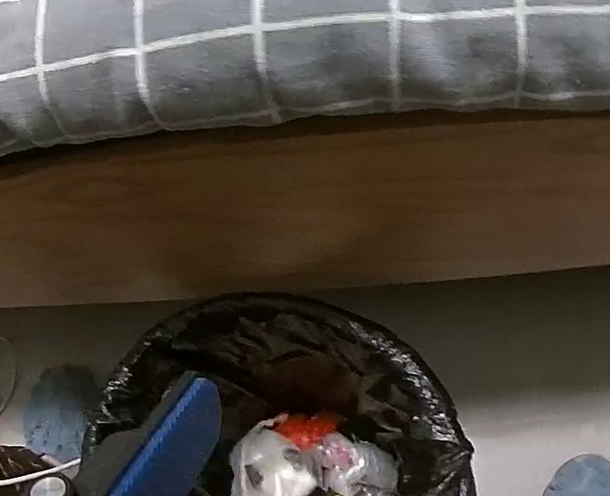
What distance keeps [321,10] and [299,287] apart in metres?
0.24

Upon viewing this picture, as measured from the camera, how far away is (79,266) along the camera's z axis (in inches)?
14.40

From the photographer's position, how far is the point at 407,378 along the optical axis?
344 millimetres

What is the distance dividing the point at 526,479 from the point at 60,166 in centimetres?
52.3

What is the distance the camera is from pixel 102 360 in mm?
681

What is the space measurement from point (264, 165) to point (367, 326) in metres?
0.15

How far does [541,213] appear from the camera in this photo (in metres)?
0.29

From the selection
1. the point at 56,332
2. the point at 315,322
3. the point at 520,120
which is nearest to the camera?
the point at 520,120

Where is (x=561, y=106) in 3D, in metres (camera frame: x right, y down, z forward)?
(0.102, -0.058, 0.194)

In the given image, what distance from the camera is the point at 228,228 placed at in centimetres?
31.6

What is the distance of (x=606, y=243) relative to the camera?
1.053 ft

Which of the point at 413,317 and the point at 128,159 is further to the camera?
the point at 413,317

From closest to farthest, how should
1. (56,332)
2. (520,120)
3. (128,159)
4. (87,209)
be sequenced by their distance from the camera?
1. (520,120)
2. (128,159)
3. (87,209)
4. (56,332)

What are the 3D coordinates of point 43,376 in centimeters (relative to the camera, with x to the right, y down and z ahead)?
(-36.5, 17.0, 65.4)

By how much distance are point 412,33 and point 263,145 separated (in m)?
0.10

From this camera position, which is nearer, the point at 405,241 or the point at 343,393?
the point at 405,241

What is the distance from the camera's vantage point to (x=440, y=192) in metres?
0.28

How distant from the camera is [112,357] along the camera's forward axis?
680mm

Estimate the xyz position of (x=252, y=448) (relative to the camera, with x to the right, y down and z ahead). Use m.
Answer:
(-0.055, 0.184, 0.475)

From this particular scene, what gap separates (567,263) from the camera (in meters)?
0.35

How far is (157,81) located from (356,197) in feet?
0.42

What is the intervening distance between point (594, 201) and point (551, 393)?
0.34 metres
